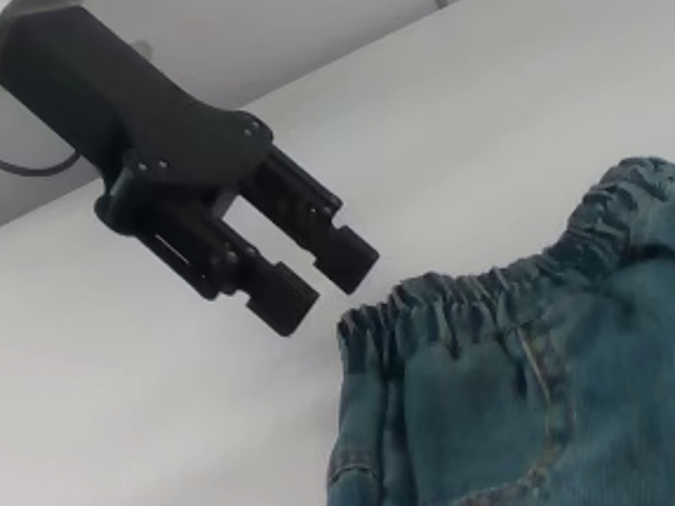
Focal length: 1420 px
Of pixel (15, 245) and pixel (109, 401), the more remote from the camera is pixel (15, 245).
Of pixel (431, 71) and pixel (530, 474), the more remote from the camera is pixel (431, 71).
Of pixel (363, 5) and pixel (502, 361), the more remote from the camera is pixel (363, 5).
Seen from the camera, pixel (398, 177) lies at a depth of 68 cm.
